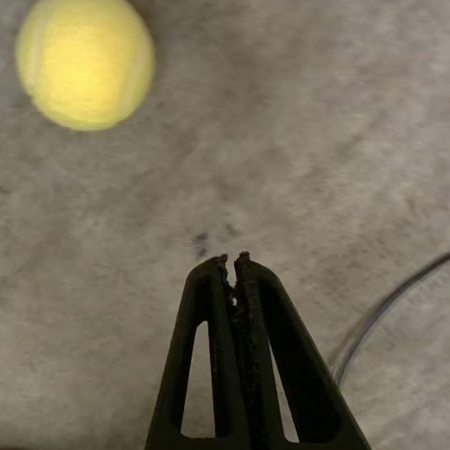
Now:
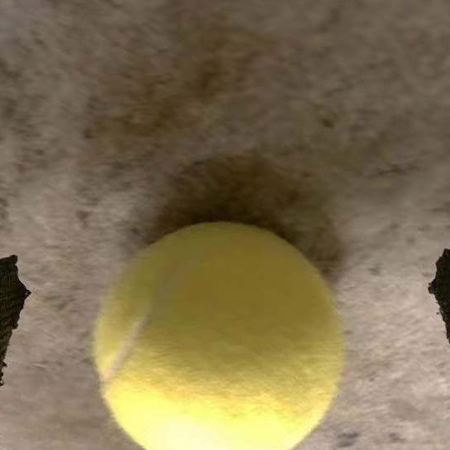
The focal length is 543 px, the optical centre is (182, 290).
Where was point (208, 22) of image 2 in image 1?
out of view
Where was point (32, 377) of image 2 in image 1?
out of view
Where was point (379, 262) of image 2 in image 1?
[156, 33]
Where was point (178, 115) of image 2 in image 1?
out of view
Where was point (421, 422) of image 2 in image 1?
[240, 206]
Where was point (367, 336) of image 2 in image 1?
[173, 108]
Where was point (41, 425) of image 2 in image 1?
out of view
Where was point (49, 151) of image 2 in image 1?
out of view
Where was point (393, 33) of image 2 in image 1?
out of view
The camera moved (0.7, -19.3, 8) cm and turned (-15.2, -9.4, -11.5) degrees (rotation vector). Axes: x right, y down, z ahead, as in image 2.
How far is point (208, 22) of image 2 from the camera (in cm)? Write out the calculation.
In image 1: out of view, so can't triangulate
Depth ≈ 10.3 cm
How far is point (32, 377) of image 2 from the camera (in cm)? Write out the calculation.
In image 1: out of view, so can't triangulate
Depth ≈ 25.4 cm
